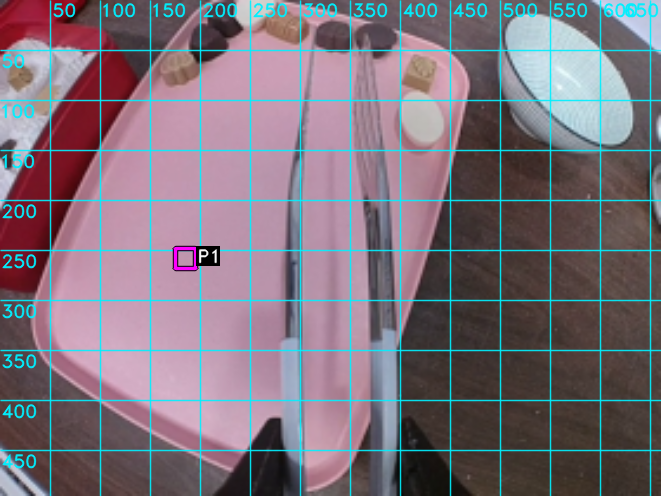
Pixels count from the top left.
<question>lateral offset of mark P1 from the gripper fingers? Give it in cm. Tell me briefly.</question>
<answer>9.0 centimeters to the left, more or less.</answer>
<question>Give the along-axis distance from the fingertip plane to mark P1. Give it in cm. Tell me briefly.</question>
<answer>Roughly 11.0 centimeters.</answer>
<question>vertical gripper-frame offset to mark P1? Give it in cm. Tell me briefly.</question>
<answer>Estimate: 0.3 centimeters up.</answer>
